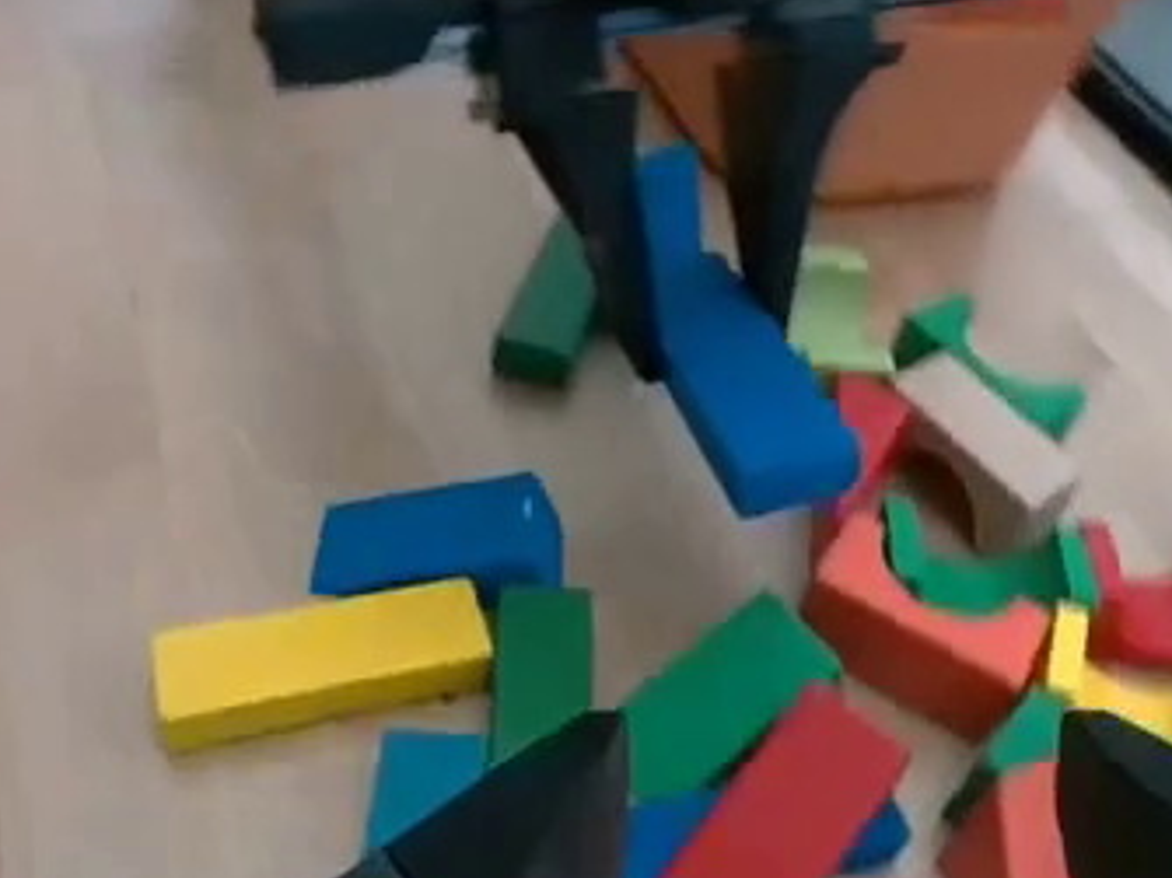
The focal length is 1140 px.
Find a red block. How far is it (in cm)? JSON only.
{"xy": [809, 792], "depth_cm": 25.5}
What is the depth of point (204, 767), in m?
0.259
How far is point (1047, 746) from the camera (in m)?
0.278
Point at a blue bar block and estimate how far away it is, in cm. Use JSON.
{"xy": [474, 529], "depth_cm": 29.5}
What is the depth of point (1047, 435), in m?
0.364
